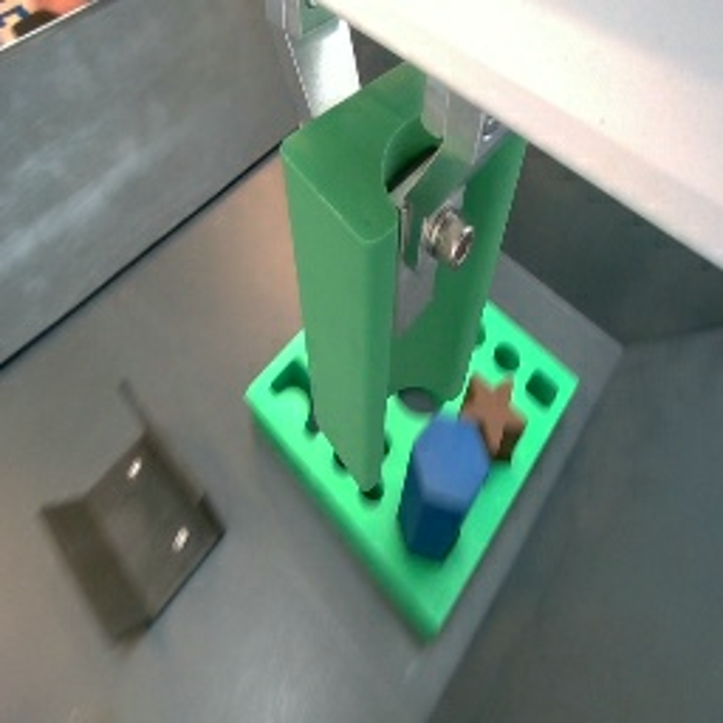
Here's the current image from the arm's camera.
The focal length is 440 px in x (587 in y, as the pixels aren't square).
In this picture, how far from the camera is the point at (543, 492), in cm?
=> 42.8 cm
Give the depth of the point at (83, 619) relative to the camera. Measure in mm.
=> 379 mm
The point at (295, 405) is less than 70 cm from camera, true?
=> yes
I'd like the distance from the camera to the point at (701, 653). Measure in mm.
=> 263 mm
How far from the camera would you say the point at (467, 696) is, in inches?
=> 13.3 in
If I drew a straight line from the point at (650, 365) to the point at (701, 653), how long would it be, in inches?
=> 9.8 in
